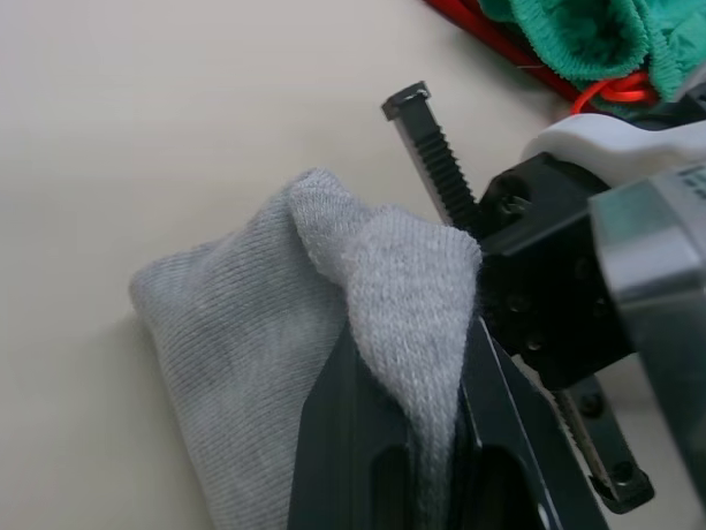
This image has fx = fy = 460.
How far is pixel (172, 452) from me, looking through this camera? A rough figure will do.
Roughly 0.10m
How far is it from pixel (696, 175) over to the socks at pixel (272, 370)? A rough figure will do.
Roughly 0.09m
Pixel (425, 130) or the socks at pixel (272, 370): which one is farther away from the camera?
Pixel (425, 130)
